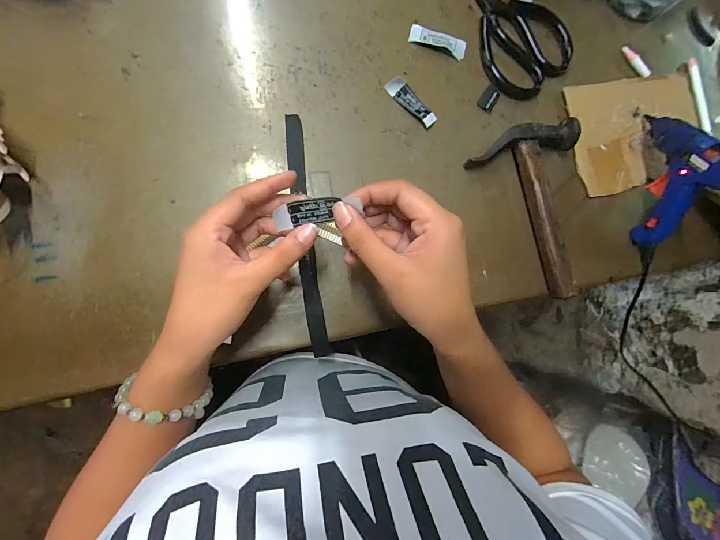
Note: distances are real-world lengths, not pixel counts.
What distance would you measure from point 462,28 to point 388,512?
0.447 m

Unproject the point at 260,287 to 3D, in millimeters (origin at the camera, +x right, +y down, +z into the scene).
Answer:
(-65, 11, 216)

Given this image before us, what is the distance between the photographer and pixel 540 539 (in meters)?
0.162

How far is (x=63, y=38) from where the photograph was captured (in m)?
0.299

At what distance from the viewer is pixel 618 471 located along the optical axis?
1.842ft

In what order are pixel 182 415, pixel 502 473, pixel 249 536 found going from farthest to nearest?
1. pixel 182 415
2. pixel 502 473
3. pixel 249 536

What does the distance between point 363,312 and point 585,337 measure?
45.8cm

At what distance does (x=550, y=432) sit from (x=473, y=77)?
1.190 ft

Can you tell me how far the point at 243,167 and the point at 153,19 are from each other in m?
0.166

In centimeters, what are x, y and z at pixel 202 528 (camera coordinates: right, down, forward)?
(-7.7, 12.6, 16.0)

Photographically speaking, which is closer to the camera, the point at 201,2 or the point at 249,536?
the point at 249,536

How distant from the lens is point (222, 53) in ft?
1.063

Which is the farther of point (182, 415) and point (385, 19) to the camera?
point (385, 19)

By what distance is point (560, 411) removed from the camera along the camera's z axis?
64.8cm

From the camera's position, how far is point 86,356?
291mm

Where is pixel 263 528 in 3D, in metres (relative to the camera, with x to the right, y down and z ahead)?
(-0.046, 0.124, 0.159)

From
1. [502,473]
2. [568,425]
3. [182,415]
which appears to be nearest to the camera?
[502,473]

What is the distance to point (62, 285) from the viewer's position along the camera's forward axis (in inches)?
11.52

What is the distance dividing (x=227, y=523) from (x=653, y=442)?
2.435 feet

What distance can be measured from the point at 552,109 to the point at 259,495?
1.486 feet

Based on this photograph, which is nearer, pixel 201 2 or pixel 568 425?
pixel 201 2

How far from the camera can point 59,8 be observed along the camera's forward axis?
11.87 inches

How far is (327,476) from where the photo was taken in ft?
0.613
